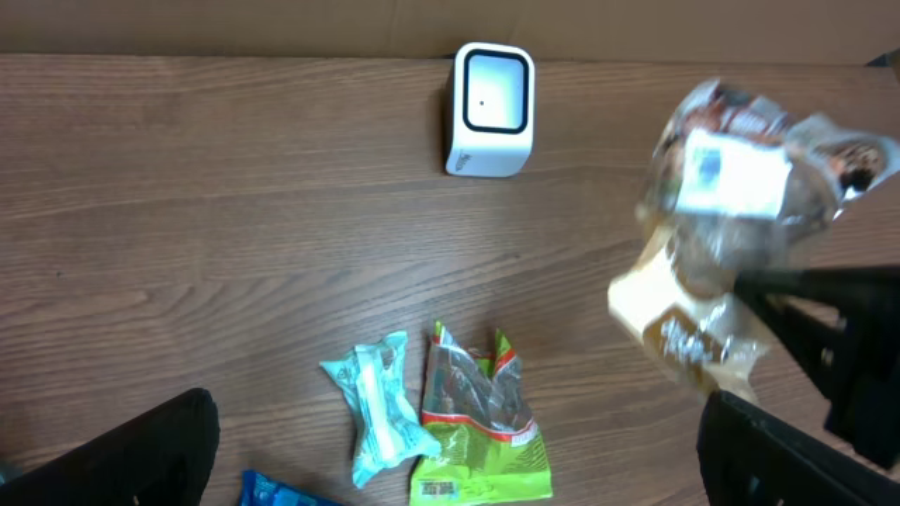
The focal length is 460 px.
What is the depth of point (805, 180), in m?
0.25
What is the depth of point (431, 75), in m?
0.56
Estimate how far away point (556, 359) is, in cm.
50.3
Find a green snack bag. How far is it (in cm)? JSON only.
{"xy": [488, 468], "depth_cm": 42.6}
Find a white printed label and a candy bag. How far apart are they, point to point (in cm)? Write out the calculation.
White printed label: pixel (736, 169), depth: about 25.9 cm
Candy bag: pixel (395, 440), depth: about 40.2 cm
Gap across the image: about 30.1 cm
Depth gap = 40.2 - 25.9 = 14.3 cm
Distance = sqrt(gap across the image^2 + depth gap^2) = sqrt(30.1^2 + 14.3^2) = 33.3 cm
